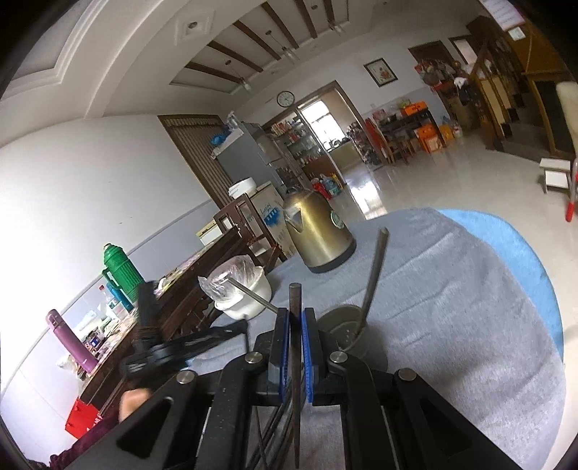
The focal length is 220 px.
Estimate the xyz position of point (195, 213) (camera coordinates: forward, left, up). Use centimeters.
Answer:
(229.0, 107.2, 46.5)

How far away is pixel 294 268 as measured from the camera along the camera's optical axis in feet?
2.44

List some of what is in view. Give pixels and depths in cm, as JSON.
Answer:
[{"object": "dark wooden cabinet", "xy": [189, 278], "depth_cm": 75.9}, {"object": "cup", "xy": [343, 331], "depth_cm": 28.0}, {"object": "dark metal stick", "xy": [294, 300], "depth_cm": 13.2}]

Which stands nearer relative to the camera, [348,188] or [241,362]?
[241,362]

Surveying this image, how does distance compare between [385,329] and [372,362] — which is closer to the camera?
[372,362]

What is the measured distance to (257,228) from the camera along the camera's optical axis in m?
1.81

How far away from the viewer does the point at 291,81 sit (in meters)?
3.56

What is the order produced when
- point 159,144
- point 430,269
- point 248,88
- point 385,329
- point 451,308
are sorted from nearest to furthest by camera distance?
point 451,308, point 385,329, point 430,269, point 159,144, point 248,88

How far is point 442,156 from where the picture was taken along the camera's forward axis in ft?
8.43

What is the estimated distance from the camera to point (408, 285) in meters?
0.37

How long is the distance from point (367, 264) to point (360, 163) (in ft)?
15.39

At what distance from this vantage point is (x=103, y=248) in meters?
1.25

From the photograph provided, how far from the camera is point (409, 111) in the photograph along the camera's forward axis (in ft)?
9.30

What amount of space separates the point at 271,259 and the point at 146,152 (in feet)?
6.28

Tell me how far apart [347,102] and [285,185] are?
2556 mm

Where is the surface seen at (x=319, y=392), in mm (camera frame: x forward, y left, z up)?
(69, -10, -49)

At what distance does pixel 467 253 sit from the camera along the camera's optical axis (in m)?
0.31

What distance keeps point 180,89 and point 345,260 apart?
3.20 metres
